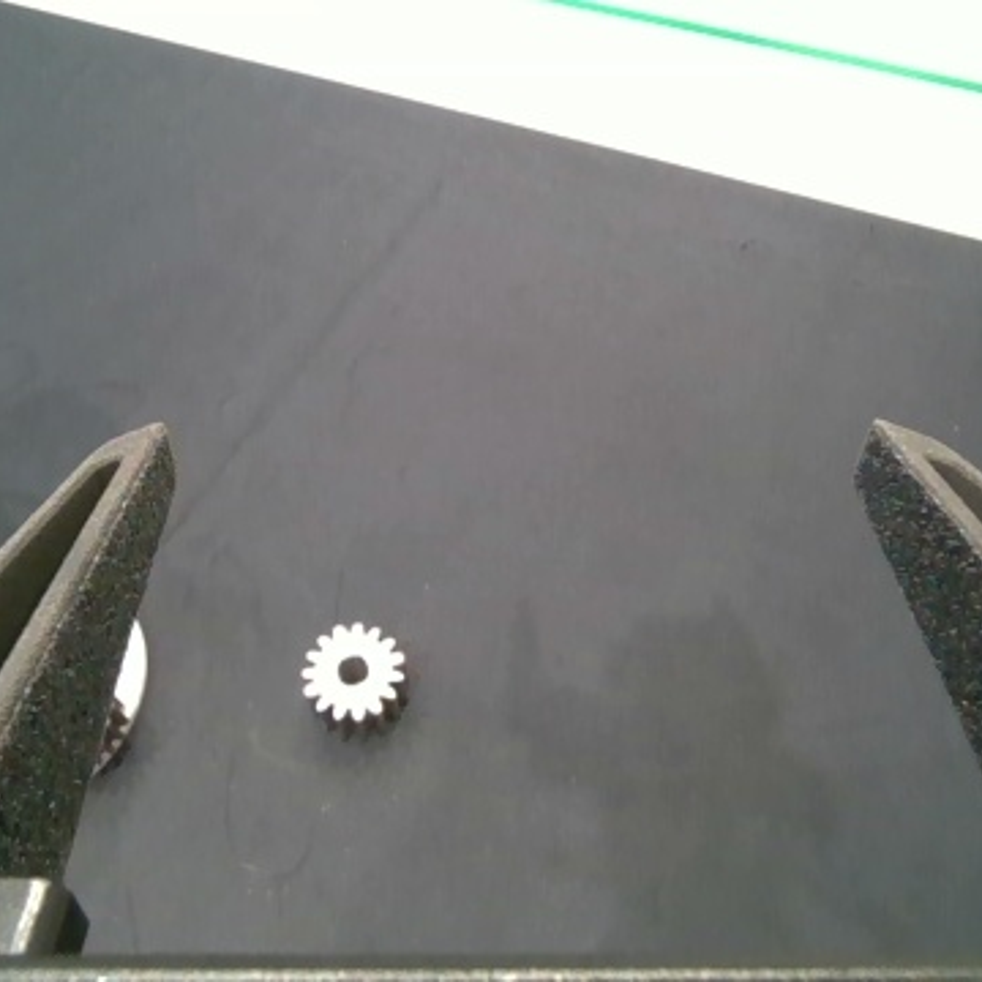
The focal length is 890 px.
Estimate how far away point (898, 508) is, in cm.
11.6
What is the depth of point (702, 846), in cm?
41.6
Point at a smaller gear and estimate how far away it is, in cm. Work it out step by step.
Location: (358, 686)
Opposite edges: (330, 634), (381, 724)
Apparent size = sqrt((381 - 330)**2 + (724 - 634)**2) = 103 px
Physical size ~ 5.3 cm
Depth = focal length * physical size / apparent size = 890 * 5.3 / 103 = 45.8 cm
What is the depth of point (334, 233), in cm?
66.3
